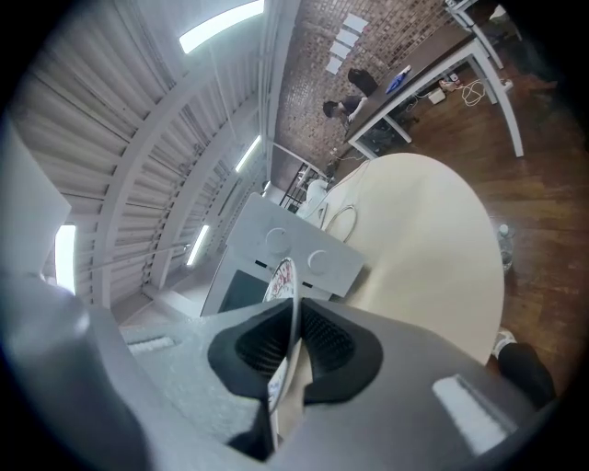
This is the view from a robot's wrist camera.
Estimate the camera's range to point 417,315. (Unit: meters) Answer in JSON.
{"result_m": 0.13}
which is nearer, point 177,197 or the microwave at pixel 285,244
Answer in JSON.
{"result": "microwave at pixel 285,244"}
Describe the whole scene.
A gripper with black ribbed fingers holds a thin, pale object with some red markings in front of a boxy white appliance with two round knobs. Beside the appliance is a pale table with a rounded edge, and a dark-topped desk stands further back. The room has bright strip lights overhead, and someone's shoe and dark trouser leg show near the edge of the view.
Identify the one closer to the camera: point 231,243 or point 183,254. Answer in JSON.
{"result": "point 231,243"}
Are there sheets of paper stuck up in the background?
Yes, several white sheets are up in a row in the background.
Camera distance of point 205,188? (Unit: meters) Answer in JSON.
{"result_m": 3.16}
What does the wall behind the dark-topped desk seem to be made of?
Brick
